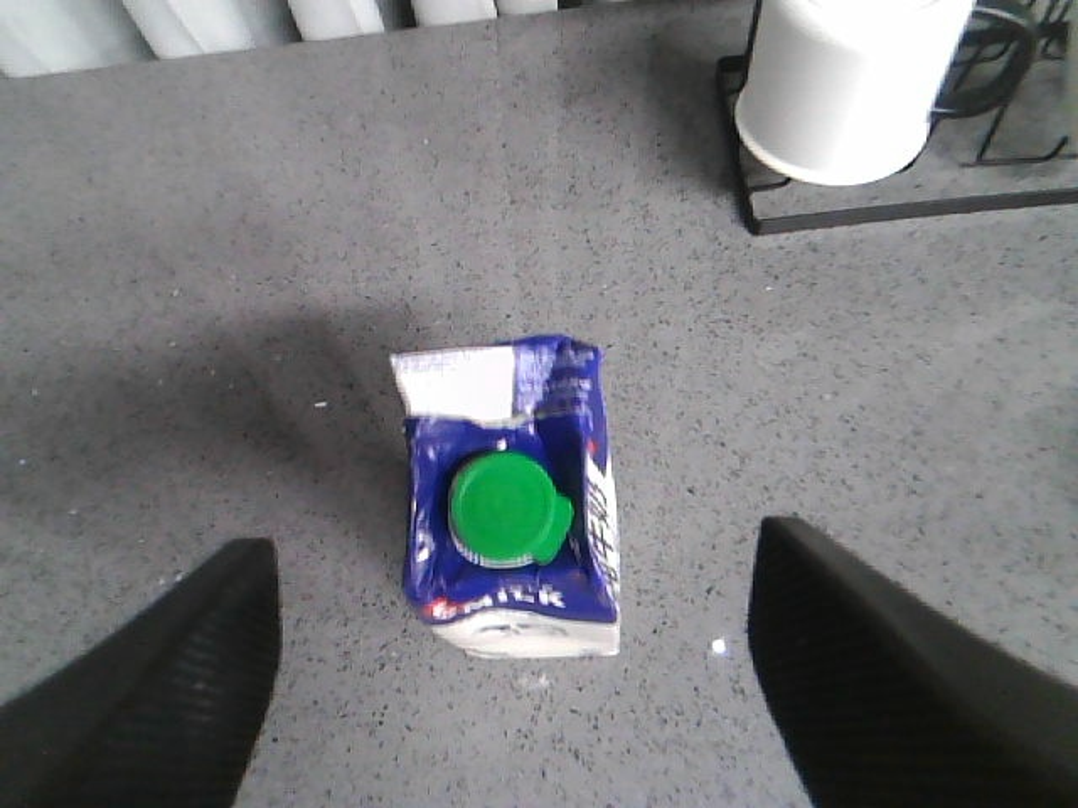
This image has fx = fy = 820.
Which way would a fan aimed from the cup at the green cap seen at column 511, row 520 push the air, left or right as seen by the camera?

left

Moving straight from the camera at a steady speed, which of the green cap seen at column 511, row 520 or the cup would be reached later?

the cup

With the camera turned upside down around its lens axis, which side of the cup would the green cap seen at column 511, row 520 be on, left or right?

right

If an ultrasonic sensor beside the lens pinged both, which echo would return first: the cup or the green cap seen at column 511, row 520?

the green cap

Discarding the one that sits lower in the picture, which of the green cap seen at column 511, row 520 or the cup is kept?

the cup

